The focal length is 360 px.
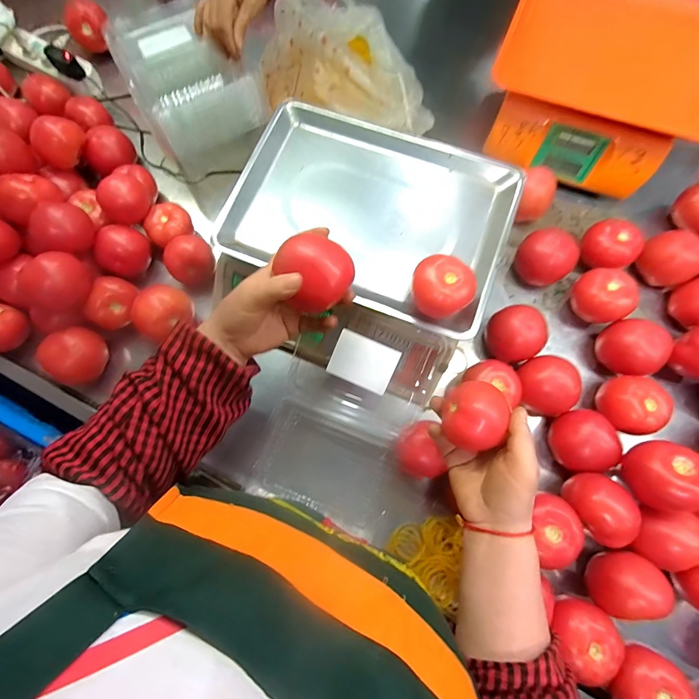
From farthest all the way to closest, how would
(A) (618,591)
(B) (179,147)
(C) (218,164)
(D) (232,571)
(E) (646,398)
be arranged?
(C) (218,164) > (B) (179,147) > (E) (646,398) > (A) (618,591) > (D) (232,571)

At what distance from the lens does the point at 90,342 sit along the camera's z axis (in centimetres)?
46.9

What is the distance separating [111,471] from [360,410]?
0.299 m

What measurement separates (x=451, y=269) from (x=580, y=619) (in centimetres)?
40.4

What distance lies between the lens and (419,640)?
22.8cm

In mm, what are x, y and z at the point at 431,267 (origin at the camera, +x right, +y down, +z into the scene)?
(86, -89, 393)

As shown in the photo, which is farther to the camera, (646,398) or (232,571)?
(646,398)

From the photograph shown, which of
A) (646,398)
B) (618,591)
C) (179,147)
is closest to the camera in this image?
(618,591)

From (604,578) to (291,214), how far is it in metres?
0.568

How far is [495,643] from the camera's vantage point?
0.303 metres

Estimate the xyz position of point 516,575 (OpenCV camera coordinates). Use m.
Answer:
(0.141, 0.192, 0.315)

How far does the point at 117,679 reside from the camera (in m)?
0.165

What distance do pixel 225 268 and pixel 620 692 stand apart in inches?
25.71

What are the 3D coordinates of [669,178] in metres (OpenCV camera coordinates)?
(0.512, -0.275, 0.608)

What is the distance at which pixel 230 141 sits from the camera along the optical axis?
21.48 inches

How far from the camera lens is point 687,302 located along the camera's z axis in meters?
0.525

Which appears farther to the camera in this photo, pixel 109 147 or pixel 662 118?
pixel 109 147

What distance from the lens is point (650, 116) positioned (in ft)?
1.634

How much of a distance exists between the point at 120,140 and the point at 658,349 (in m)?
0.833

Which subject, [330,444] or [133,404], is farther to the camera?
[330,444]

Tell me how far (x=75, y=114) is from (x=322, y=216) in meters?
0.437

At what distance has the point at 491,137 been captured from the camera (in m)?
0.560

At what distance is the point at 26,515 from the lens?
24.8cm
